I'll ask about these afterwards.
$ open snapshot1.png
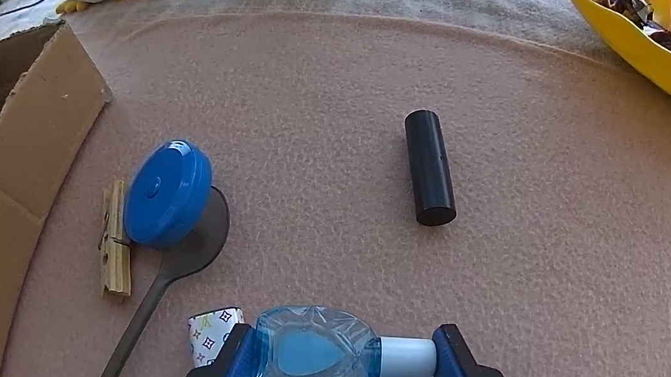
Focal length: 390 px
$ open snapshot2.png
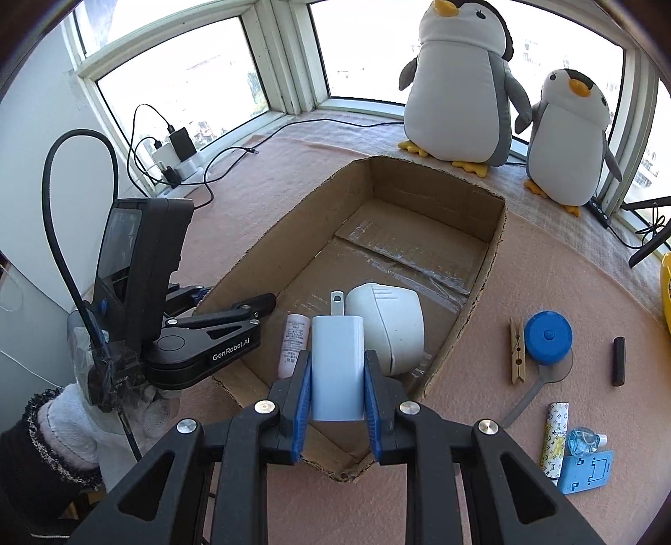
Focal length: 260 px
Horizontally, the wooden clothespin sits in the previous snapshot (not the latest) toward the left.
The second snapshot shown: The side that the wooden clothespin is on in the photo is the right.
